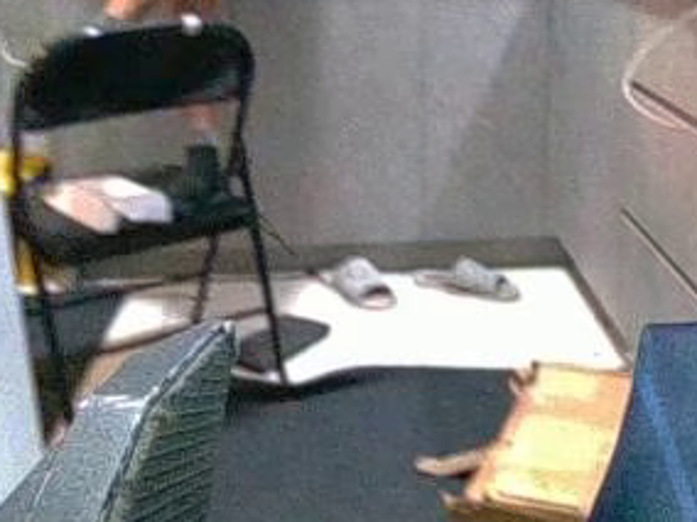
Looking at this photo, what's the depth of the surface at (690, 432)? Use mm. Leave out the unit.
222
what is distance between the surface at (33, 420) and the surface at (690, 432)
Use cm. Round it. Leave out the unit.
123
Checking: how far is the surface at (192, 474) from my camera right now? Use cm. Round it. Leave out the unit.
10
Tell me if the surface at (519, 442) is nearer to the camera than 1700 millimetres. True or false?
true
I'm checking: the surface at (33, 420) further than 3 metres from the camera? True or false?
false
